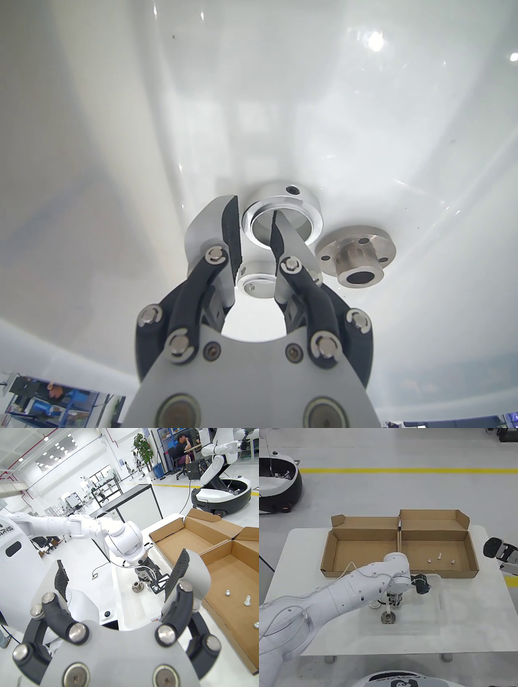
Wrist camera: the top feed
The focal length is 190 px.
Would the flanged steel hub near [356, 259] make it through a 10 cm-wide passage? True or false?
true
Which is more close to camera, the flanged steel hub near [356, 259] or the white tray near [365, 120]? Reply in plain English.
The white tray.
